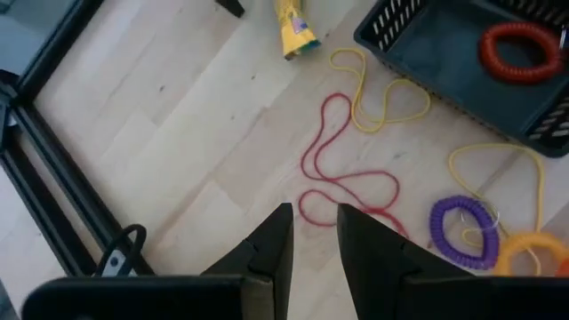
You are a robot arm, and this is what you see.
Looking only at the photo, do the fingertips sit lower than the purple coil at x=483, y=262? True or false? False.
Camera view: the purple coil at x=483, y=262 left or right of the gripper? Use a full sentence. With respect to the fingers, the purple coil at x=483, y=262 is located on the right.
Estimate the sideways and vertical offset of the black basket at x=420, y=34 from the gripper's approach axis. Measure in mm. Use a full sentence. In gripper coordinates, pointing the fingers straight at the black basket at x=420, y=34 calls for a shift of 105 mm to the right and 76 mm up.
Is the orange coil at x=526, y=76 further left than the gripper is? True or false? false
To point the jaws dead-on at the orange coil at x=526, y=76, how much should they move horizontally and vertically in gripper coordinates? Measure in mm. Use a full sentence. In the end effector's frame, pointing the fingers straight at the orange coil at x=526, y=76 calls for a shift of 168 mm to the right and 44 mm up.
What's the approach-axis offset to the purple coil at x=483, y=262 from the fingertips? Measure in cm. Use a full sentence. Looking down the gripper's axis, the fingertips are behind the purple coil at x=483, y=262 by 7.2 cm.
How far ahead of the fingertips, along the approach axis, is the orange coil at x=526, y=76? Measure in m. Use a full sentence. Along where the gripper points, the separation between its tips and the orange coil at x=526, y=76 is 0.125 m.
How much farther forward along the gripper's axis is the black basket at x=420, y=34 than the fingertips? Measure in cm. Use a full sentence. In the gripper's forward direction, the gap from the tips to the black basket at x=420, y=34 measures 17.6 cm.
